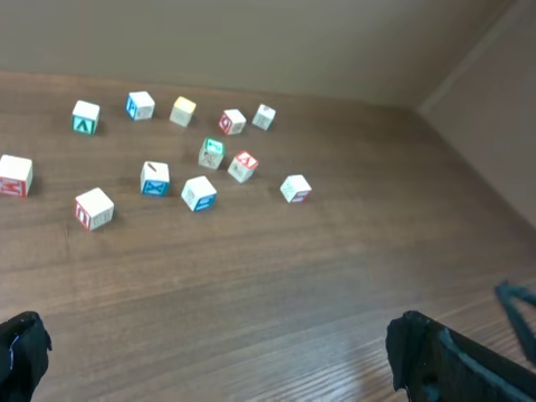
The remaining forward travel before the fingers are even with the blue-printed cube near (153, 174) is 13.7 in.
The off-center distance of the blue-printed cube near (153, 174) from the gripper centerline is 3.4 in to the left.
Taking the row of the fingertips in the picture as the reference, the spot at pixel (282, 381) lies below it.
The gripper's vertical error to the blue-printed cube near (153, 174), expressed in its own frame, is 3.8 in down.
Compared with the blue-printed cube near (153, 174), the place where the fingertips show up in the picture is lower.
